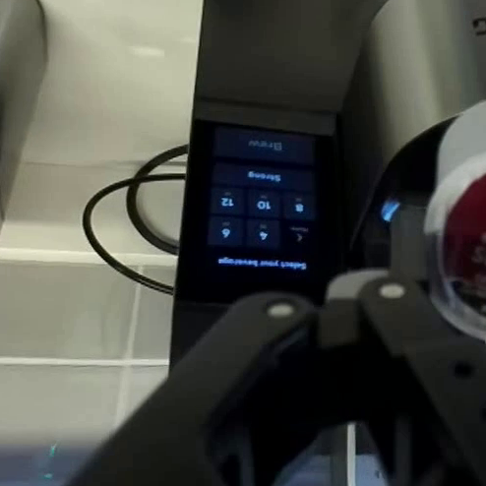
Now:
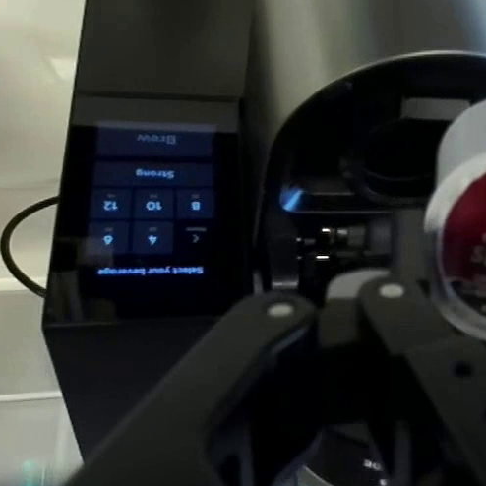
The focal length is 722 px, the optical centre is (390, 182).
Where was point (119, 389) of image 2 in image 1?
hidden
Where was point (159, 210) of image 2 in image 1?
[269, 209]
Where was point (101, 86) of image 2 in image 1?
[217, 92]
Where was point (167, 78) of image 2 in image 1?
[273, 89]
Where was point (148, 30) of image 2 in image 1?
[255, 43]
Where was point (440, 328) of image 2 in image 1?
on the gripper
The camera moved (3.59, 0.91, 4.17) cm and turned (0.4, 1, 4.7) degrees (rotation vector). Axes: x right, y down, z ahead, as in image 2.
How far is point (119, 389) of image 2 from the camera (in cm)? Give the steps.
In image 1: hidden, so can't triangulate
Estimated depth ≈ 33.2 cm
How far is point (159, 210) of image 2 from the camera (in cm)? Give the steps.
In image 1: (269, 209)
Lens distortion: small
Corrected for the turn = (269, 209) rotated by (-0.4, -1, -4.7) degrees = (259, 225)
Parallax in x = 259 − 159 = 100 px
Pixels from centre = 259 − 390 = -131 px
Depth = (focal length × move right − pixels from centre × move ahead) ÷ parallax = (722 × 3.59 − (-131) × 4.17) ÷ 100 = (2591.98 − (-546.27)) ÷ 100 = 3138.25 ÷ 100 = 31.4 cm
